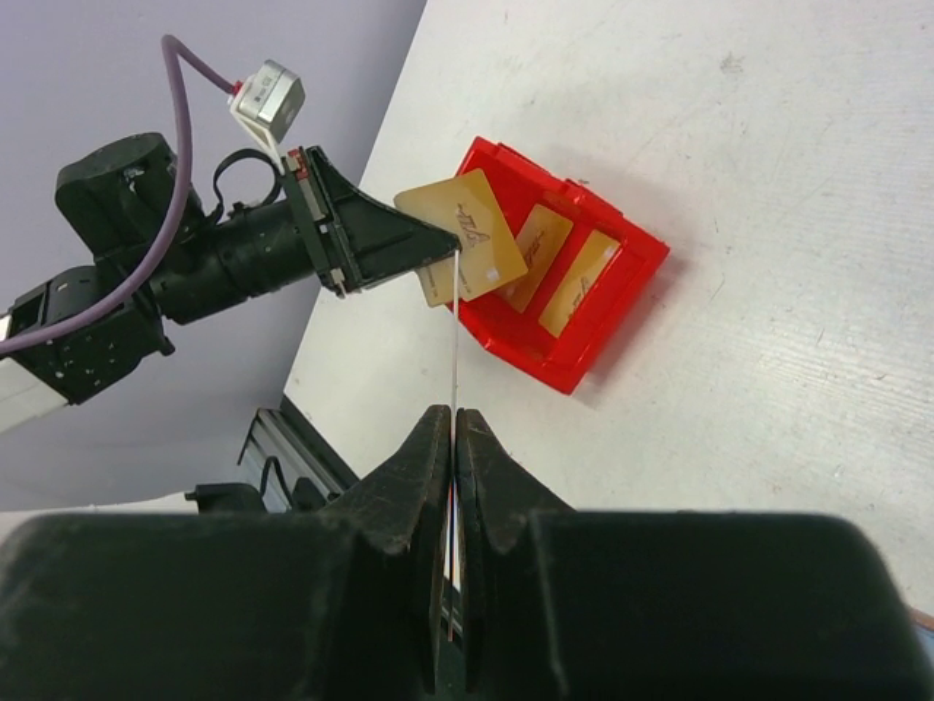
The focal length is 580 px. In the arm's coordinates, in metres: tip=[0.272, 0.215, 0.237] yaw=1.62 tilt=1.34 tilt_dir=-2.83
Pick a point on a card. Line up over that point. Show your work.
Card: at (461, 205)
Going straight down, the gripper lands at: (796, 492)
Gap right in the picture ≈ -0.158 m
Gap up in the picture ≈ 0.213 m
Picture right, in the arm's axes = (cos(yaw), sin(yaw)) = (cos(1.62), sin(1.62)) = (-0.049, 0.999)
Picture up, in the arm's axes = (-sin(yaw), cos(yaw)) = (-0.999, -0.049)
Move = gap right × picture right + gap up × picture up = -0.158 × (-0.049, 0.999) + 0.213 × (-0.999, -0.049) = (-0.205, -0.168) m
New position = tip + move = (0.272, 0.215) + (-0.205, -0.168) = (0.067, 0.047) m
Distance to move = √((-0.205)² + (-0.168)²) = 0.265 m
Already lined up (within 0.02 m)? 0.265 ≥ 0.02, so no
